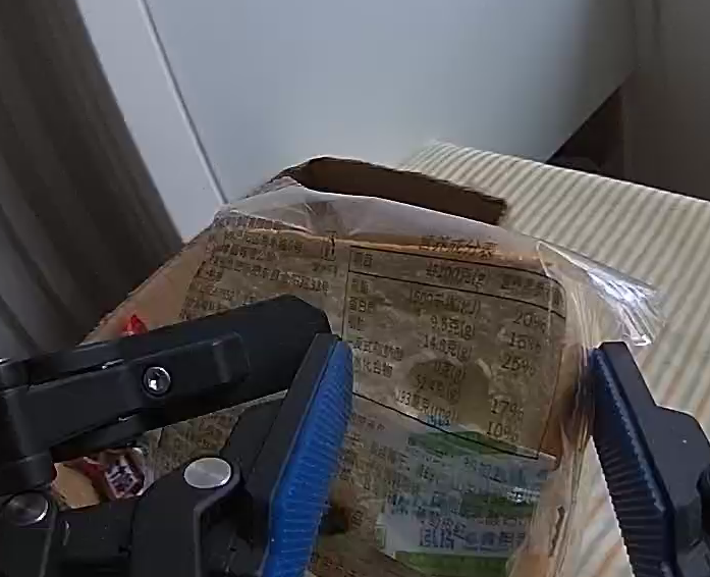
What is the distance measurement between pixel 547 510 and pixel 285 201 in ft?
0.315

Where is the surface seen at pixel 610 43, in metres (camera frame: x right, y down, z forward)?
(0.314, -0.302, 0.691)

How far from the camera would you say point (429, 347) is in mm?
118

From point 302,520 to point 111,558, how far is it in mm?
28

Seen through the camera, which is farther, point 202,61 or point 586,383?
point 202,61

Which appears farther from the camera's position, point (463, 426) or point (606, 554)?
point (606, 554)

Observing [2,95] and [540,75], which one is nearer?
[2,95]

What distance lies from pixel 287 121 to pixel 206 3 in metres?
0.102

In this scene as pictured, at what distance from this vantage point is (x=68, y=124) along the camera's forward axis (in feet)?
1.373

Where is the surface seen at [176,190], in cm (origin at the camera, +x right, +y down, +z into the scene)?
(-10.7, -5.5, 36.0)

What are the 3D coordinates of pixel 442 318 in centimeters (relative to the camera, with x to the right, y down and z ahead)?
(1.6, 0.6, 11.8)

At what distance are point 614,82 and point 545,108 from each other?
0.590ft

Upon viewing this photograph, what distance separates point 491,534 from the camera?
101 mm

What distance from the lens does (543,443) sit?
0.102m

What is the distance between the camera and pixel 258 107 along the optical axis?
0.388 m

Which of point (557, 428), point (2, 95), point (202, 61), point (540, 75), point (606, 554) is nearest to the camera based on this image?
point (557, 428)

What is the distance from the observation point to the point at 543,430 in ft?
0.338

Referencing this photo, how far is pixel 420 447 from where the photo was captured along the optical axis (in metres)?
0.112

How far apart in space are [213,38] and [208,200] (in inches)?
3.85

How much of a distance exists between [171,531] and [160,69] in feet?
1.002

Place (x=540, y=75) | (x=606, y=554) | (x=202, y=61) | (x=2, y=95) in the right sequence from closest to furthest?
1. (x=606, y=554)
2. (x=202, y=61)
3. (x=2, y=95)
4. (x=540, y=75)

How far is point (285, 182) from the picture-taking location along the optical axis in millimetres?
403

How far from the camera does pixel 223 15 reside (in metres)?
0.345
